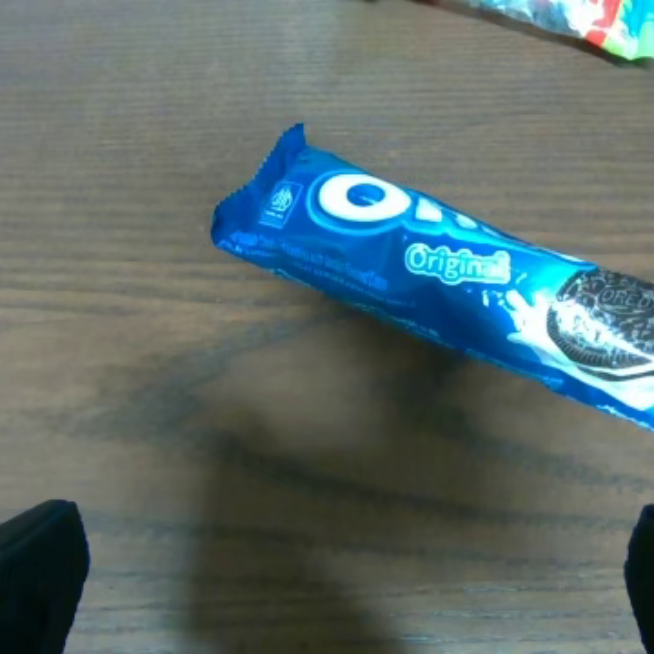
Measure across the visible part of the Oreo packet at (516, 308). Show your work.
Real size ≈ 3.7 cm
Edge pixels: (494, 362), (542, 250)
Apparent size = √((542 - 494)² + (362 - 250)²) = 122 px
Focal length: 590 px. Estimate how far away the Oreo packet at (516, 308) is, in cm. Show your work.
Depth = focal length · real size / apparent size = 590 · 3.7 / 122 = 17.9 cm
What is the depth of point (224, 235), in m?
0.196
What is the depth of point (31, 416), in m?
0.204
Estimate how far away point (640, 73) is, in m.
0.256
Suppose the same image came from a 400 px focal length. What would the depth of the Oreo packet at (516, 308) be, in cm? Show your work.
Depth = focal length · real size / apparent size = 400 · 3.7 / 122 = 12.1 cm
